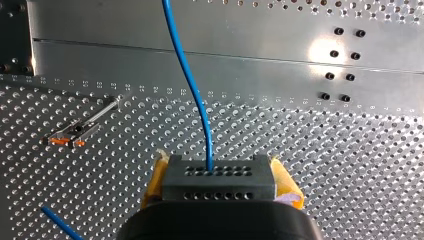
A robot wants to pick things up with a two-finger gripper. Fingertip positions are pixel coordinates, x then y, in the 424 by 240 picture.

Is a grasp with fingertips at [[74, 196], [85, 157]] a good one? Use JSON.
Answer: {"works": false, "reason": "misses"}

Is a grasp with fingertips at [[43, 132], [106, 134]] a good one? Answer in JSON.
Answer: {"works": true}

